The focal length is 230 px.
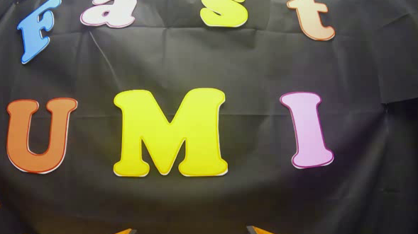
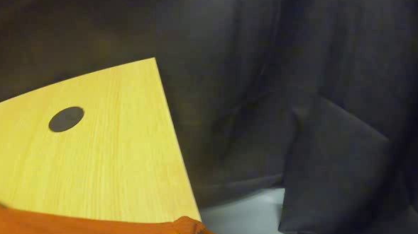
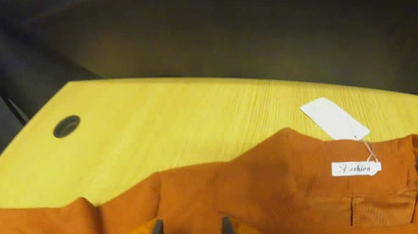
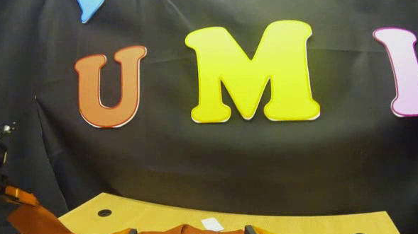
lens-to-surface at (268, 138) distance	64 cm
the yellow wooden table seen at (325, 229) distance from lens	55 cm
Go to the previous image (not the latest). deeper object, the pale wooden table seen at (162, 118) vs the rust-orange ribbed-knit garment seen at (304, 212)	the pale wooden table
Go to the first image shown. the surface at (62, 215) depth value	63 cm
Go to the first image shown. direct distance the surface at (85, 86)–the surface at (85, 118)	13 cm
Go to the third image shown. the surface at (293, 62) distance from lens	30 cm
